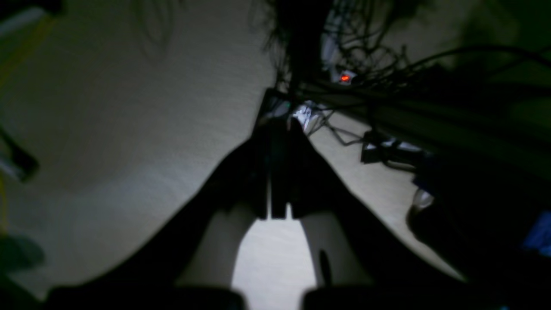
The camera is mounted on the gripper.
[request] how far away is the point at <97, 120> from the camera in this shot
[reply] I'd estimate 25.8 inches.
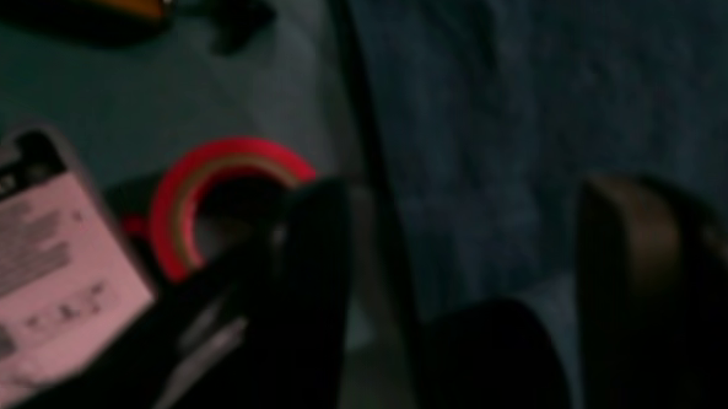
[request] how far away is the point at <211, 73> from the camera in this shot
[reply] I'd estimate 8.4 inches.
